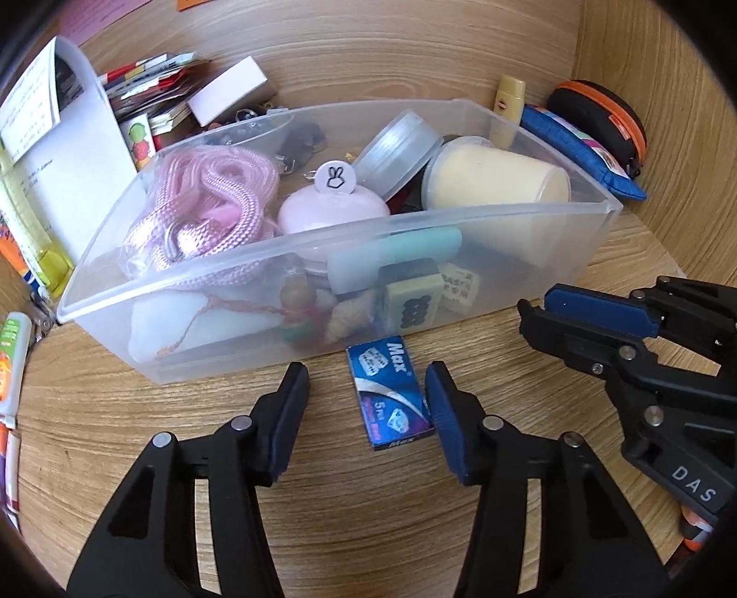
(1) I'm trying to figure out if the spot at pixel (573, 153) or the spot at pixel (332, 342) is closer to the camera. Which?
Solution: The spot at pixel (332, 342).
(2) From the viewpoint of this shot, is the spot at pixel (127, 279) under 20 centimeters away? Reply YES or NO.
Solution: YES.
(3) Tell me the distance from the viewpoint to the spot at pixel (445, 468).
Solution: 9.9 centimeters.
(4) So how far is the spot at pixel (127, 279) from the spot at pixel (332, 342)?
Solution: 10.0 centimeters.
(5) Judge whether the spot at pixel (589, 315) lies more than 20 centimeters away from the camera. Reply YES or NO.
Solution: NO.
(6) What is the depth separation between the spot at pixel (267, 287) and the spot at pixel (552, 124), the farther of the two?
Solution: 14.9 centimeters.
